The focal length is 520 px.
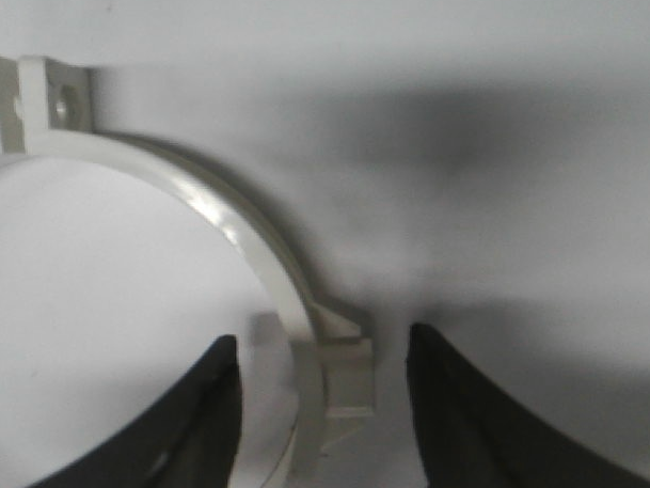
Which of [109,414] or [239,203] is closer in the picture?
[239,203]

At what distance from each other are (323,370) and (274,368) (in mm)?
23

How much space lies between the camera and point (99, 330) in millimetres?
138

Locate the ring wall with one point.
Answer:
(249, 235)

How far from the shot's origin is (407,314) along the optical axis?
135 mm

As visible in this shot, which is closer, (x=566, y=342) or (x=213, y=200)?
(x=213, y=200)

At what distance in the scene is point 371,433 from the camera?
0.459 ft

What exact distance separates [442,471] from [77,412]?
9.8 centimetres

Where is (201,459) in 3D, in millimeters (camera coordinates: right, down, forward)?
(-19, 33, 82)

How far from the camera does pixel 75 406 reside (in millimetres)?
141

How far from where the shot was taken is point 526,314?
13.4 centimetres

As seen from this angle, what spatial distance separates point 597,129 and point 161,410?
0.376 feet

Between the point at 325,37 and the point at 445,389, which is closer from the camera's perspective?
the point at 445,389

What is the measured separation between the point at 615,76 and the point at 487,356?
75 mm

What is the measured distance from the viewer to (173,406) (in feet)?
0.276

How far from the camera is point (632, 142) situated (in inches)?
5.04

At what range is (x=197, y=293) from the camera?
136 millimetres

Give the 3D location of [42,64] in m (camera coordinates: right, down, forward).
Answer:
(-0.060, -0.038, 0.110)
